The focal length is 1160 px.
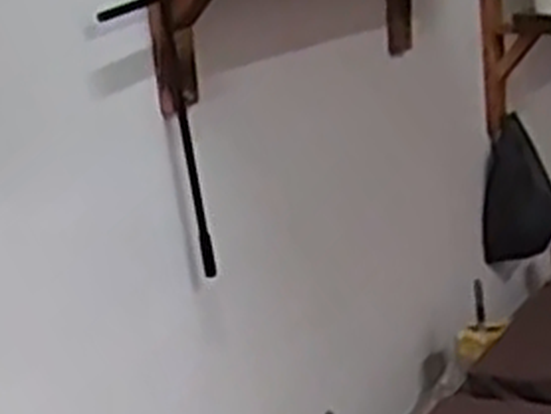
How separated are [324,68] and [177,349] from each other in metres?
0.549

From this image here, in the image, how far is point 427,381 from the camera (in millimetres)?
1763

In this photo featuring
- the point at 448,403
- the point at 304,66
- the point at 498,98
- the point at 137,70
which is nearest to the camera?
the point at 137,70

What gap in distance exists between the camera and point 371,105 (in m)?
1.689

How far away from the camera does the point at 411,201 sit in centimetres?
174.8

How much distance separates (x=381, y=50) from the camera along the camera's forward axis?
1.653 metres

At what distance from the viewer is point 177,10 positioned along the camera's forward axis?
114.9 centimetres

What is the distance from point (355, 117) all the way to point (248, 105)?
0.185m

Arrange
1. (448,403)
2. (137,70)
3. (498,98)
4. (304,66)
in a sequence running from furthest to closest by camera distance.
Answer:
(498,98) > (304,66) > (448,403) > (137,70)

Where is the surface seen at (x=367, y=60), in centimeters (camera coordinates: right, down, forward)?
(13.2, -21.0, 165.5)

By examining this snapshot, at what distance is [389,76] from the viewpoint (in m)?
1.678

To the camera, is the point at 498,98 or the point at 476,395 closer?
the point at 476,395

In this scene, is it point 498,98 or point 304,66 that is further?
point 498,98

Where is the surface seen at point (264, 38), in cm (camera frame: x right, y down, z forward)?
(-1.5, -22.7, 156.2)

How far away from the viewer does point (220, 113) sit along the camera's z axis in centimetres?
157.6

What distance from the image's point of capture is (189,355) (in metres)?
1.278

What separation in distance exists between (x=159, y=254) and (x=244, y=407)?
0.979 ft

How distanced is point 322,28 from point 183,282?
0.524 meters

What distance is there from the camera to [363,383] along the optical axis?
1.713 m

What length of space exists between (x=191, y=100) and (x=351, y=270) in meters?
0.589

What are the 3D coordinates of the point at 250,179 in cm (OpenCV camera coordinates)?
(-3.5, -3.9, 163.4)

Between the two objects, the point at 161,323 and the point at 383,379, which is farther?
the point at 383,379

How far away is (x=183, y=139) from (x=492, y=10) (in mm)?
857
